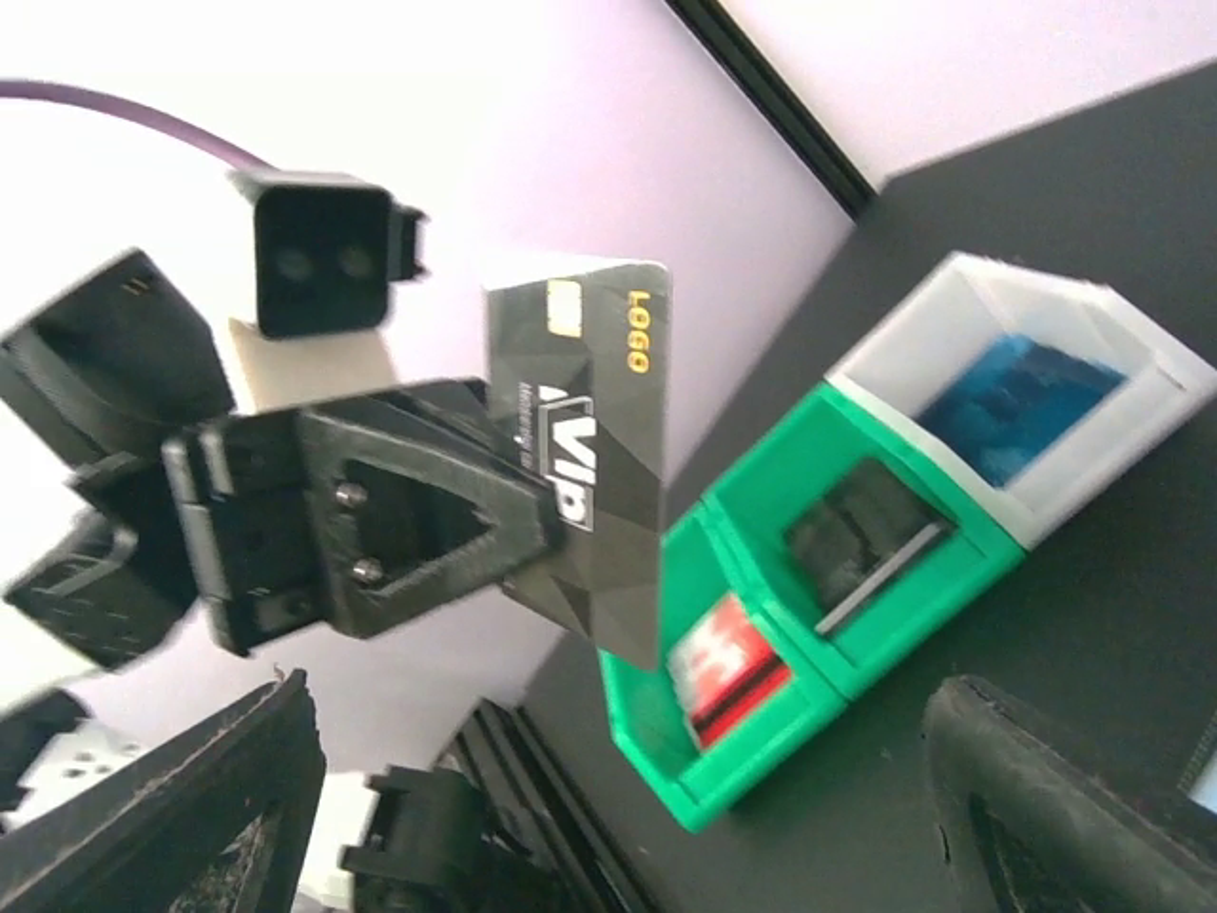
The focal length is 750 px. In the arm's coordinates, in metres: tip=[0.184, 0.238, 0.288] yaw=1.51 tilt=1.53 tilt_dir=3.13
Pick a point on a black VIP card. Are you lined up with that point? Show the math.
Black VIP card: pixel (577, 333)
Spot straight below the gripper: below the image
Error right in the image ≈ 0.010 m
Error up in the image ≈ 0.079 m
Image right, in the arm's axes = (cos(yaw), sin(yaw)) = (cos(1.51), sin(1.51)) = (0.061, 0.998)
Image up, in the arm's axes = (-sin(yaw), cos(yaw)) = (-0.998, 0.061)
Move = error right × image right + error up × image up = 0.010 × (0.061, 0.998) + 0.079 × (-0.998, 0.061) = (-0.078, 0.015) m
New position = tip + move = (0.184, 0.238) + (-0.078, 0.015) = (0.106, 0.253) m
Length of the move = √((-0.078)² + 0.015²) = 0.079 m
Lined up (within 0.02 m)? 0.079 ≥ 0.02, so no
